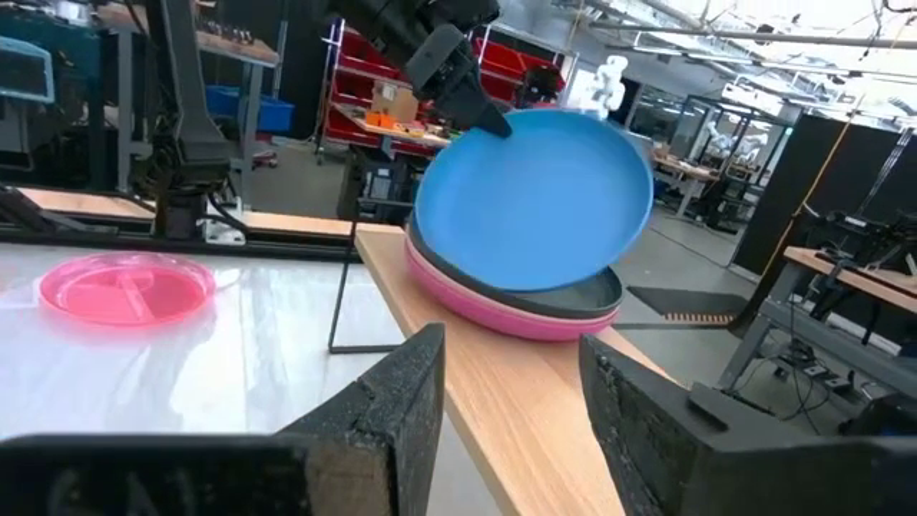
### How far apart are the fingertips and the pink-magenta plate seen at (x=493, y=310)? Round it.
Around 21 centimetres.

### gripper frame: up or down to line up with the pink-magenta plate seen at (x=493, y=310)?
Down.

